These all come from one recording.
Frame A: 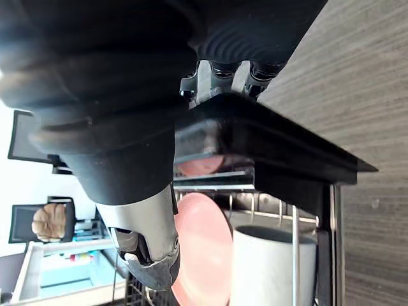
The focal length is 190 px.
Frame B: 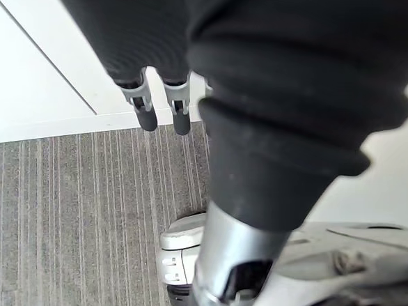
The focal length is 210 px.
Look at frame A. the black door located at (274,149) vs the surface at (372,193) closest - The black door located at (274,149).
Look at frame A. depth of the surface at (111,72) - 5.0 cm.
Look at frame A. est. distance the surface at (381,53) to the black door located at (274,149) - 71.8 cm.
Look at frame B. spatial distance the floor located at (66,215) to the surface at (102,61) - 65.1 cm.
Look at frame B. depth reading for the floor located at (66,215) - 61.0 cm.
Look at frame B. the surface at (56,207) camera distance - 61.4 cm.
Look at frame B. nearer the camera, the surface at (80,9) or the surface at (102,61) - The surface at (80,9).
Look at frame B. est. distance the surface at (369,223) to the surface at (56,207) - 72.4 cm.
